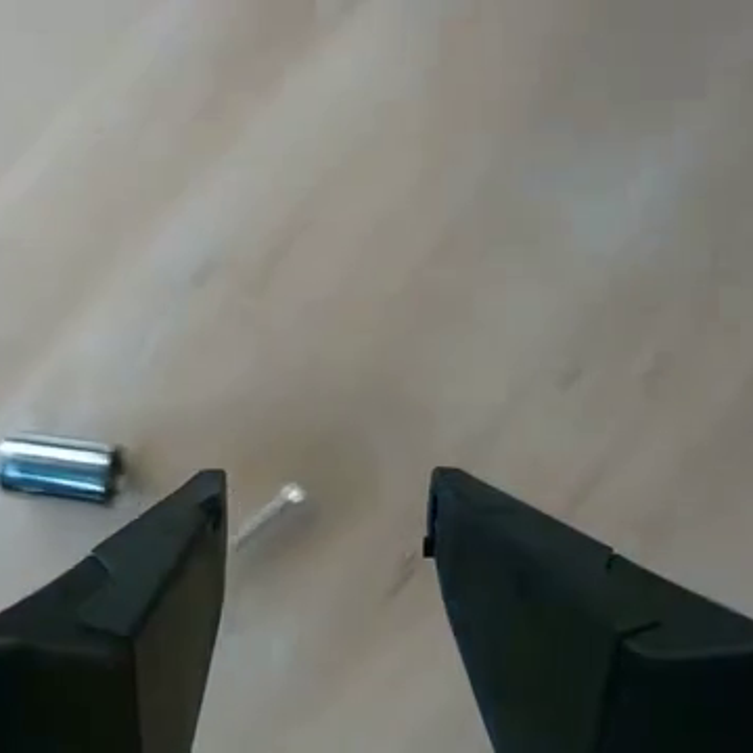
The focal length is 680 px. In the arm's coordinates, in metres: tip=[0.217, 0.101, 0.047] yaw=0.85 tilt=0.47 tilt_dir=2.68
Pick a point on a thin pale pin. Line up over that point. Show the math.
Thin pale pin: pixel (270, 513)
Spot straight below the gripper: (350, 484)
Error right in the picture ≈ -0.020 m
Error up in the picture ≈ -0.008 m
Picture right, in the arm's axes = (cos(yaw), sin(yaw)) = (cos(0.85), sin(0.85)) = (0.660, 0.751)
Picture up, in the arm's axes = (-sin(yaw), cos(yaw)) = (-0.751, 0.660)
Move = error right × picture right + error up × picture up = -0.020 × (0.660, 0.751) + (-0.008) × (-0.751, 0.660) = (-0.007, -0.020) m
Goal = tip + move = (0.217, 0.101) + (-0.007, -0.020) = (0.210, 0.081) m
Distance to move = √((-0.007)² + (-0.020)²) = 0.021 m
Lined up before moving (within 0.02 m)? 0.021 ≥ 0.02, so no
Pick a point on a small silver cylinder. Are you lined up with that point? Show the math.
Small silver cylinder: pixel (57, 469)
Spot straight below the gripper: (350, 484)
Error right in the picture ≈ -0.072 m
Error up in the picture ≈ 0.003 m
Picture right, in the arm's axes = (cos(yaw), sin(yaw)) = (cos(0.85), sin(0.85)) = (0.660, 0.751)
Picture up, in the arm's axes = (-sin(yaw), cos(yaw)) = (-0.751, 0.660)
Move = error right × picture right + error up × picture up = -0.072 × (0.660, 0.751) + 0.003 × (-0.751, 0.660) = (-0.050, -0.052) m
Goal = tip + move = (0.217, 0.101) + (-0.050, -0.052) = (0.167, 0.049) m
Distance to move = √((-0.050)² + (-0.052)²) = 0.072 m
Lined up (within 0.02 m)? 0.072 ≥ 0.02, so no
